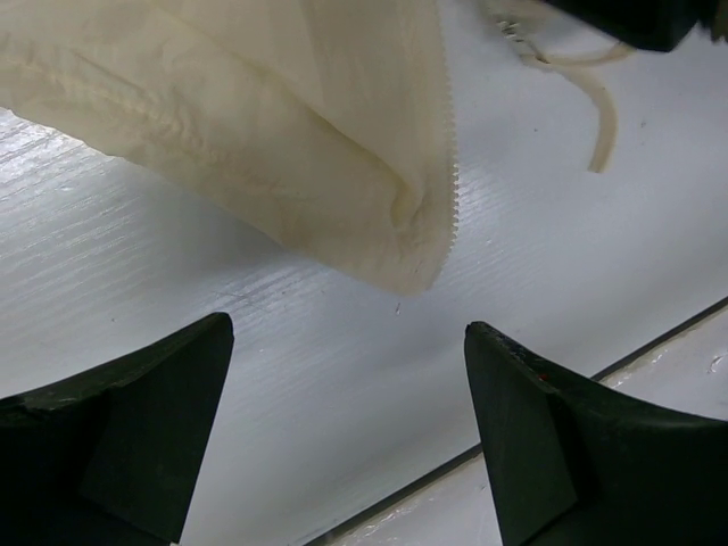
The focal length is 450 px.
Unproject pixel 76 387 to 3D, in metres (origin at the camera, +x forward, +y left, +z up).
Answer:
(0.085, 0.055, -0.021)

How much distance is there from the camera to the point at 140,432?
0.298 ft

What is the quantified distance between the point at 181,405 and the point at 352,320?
0.327ft

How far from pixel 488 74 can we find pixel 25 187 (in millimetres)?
173

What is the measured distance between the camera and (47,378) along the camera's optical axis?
6.65 inches

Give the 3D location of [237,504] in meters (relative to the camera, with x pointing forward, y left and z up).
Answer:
(0.220, 0.063, -0.113)

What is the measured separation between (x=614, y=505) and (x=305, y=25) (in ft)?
0.51

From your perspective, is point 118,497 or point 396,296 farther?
point 396,296

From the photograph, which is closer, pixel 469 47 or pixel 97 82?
pixel 97 82

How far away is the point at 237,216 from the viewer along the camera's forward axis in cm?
16.9

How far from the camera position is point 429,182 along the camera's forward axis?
18.7cm

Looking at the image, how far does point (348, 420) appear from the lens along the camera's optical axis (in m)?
0.22

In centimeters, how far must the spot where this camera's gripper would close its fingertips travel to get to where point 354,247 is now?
4.8

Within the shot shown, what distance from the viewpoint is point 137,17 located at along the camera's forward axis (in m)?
0.14

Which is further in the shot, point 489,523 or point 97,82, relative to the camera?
point 489,523

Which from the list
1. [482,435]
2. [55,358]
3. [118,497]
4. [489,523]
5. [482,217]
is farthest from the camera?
[489,523]

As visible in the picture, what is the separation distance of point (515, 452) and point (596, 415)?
34 millimetres

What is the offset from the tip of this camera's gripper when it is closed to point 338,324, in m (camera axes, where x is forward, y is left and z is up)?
(0.051, 0.005, -0.005)

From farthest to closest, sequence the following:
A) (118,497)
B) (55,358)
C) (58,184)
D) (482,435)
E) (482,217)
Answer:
(482,217), (55,358), (58,184), (482,435), (118,497)

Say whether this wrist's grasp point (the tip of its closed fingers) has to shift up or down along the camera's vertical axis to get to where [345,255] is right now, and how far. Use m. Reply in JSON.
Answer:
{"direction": "up", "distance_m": 0.026}

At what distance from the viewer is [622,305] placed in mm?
252

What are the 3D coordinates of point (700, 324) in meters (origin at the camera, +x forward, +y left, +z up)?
(0.275, -0.209, -0.030)

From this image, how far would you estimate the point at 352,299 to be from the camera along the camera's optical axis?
7.77 inches

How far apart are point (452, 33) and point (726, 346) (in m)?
0.27

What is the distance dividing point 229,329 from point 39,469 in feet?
0.29

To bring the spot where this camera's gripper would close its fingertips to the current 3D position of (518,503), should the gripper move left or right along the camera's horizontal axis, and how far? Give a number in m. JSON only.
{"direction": "right", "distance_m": 0.040}

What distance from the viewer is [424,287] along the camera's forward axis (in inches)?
8.14
